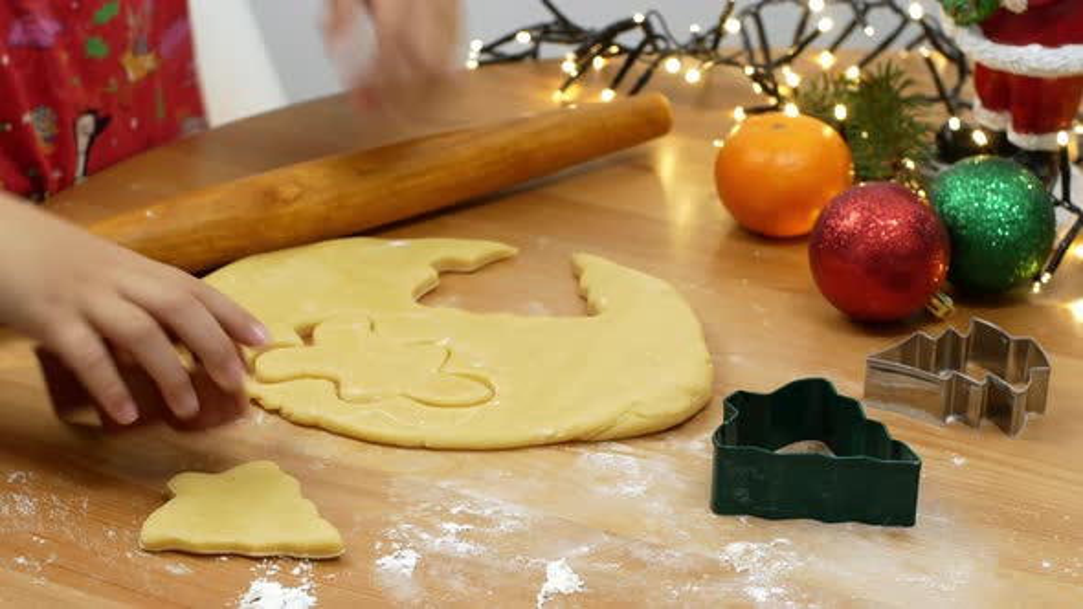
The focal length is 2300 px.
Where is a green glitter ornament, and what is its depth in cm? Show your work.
Location: (993, 222)
Opposite edges: (979, 156), (1008, 288)
Span in the image = sqrt((1008 - 979)**2 + (288 - 156)**2) = 135 px
Real span ~ 6.0 cm
Distance = focal length * real span / span in the image = 2300 * 6.0 / 135 = 102.2 cm
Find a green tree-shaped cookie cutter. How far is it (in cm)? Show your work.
Location: (812, 476)
Opposite edges: (714, 439), (916, 483)
Span in the image = sqrt((916 - 714)**2 + (483 - 439)**2) = 207 px
Real span ~ 8.0 cm
Distance = focal length * real span / span in the image = 2300 * 8.0 / 207 = 88.9 cm
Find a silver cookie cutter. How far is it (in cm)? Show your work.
Location: (962, 376)
Opposite edges: (865, 376), (1049, 378)
Span in the image = sqrt((1049 - 865)**2 + (378 - 376)**2) = 184 px
Real span ~ 7.7 cm
Distance = focal length * real span / span in the image = 2300 * 7.7 / 184 = 96.2 cm
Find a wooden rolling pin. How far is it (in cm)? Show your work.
Location: (377, 182)
Opposite edges: (96, 232), (669, 116)
Span in the image = sqrt((669 - 96)**2 + (232 - 116)**2) = 585 px
Real span ~ 28.3 cm
Distance = focal length * real span / span in the image = 2300 * 28.3 / 585 = 111.3 cm
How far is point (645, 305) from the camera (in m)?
1.024
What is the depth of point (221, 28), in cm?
147.2
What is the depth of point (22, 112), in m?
1.180
